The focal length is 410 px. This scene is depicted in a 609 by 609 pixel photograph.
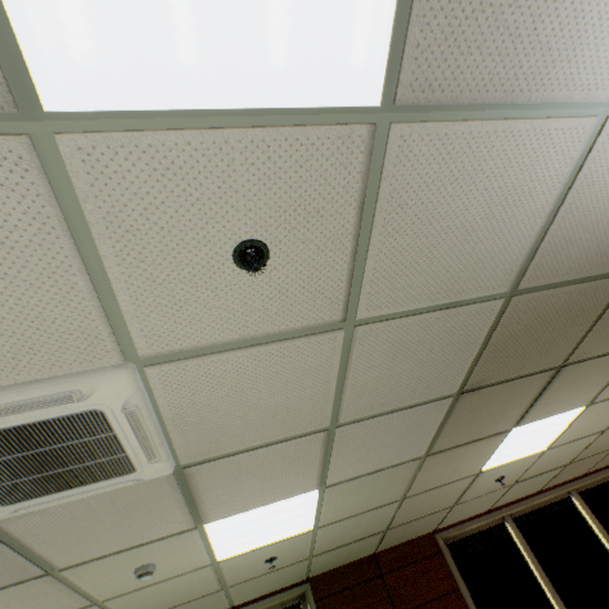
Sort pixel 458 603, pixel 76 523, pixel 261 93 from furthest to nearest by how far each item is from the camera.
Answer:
pixel 458 603
pixel 76 523
pixel 261 93

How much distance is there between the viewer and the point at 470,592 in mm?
5477

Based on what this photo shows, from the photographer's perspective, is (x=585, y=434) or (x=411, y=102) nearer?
(x=411, y=102)

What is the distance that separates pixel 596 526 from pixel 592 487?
0.72 metres

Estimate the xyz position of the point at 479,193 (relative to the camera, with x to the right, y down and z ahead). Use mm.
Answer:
(753, -472, 1724)

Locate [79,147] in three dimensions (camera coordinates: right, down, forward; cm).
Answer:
(-62, -43, 122)

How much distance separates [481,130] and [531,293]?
1.23 m

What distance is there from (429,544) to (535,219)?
5.59 m

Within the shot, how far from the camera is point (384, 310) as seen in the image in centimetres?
207

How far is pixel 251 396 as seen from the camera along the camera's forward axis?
7.34ft

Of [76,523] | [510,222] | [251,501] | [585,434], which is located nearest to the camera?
[510,222]

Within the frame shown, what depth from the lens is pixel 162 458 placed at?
2321 mm

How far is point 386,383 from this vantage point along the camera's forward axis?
256cm

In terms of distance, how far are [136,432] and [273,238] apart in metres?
1.23

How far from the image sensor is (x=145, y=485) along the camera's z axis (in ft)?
8.33

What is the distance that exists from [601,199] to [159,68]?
6.70ft

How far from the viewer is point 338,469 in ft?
10.7

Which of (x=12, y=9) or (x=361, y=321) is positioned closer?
(x=12, y=9)

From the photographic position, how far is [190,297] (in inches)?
65.9

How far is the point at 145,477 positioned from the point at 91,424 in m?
0.63

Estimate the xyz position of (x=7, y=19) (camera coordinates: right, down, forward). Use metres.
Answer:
(-0.66, -0.64, 1.02)

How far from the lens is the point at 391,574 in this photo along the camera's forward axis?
550 cm

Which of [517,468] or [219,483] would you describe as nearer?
[219,483]
